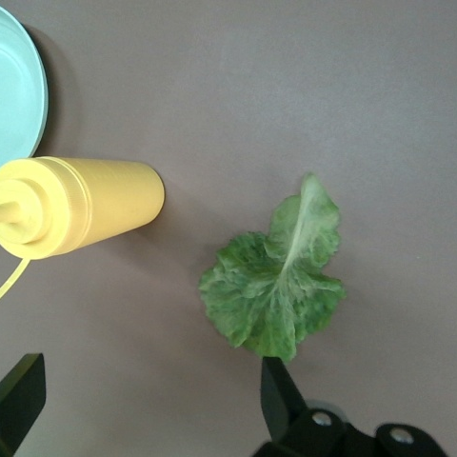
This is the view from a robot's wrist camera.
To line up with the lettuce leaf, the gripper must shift right.
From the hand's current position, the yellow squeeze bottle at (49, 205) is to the left.
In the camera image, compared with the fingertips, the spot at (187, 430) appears lower.
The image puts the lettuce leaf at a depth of 33.0 cm.
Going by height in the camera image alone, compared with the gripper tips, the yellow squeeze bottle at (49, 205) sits higher.
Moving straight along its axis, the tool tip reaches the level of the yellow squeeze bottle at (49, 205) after 5.5 cm.
